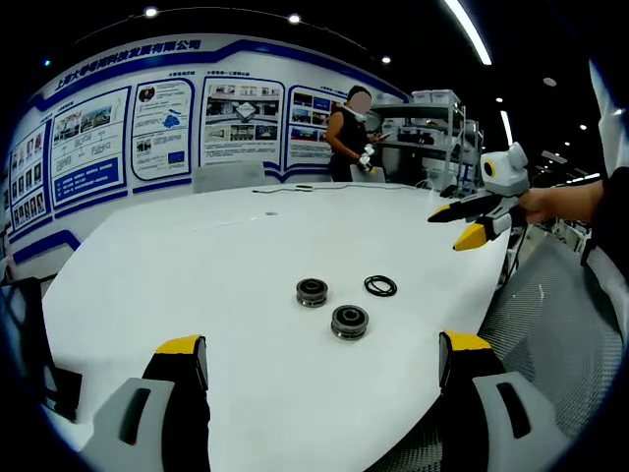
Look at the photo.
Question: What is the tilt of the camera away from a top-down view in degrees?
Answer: 68 deg

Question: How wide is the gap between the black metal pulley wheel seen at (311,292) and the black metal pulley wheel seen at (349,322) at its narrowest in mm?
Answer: 32 mm

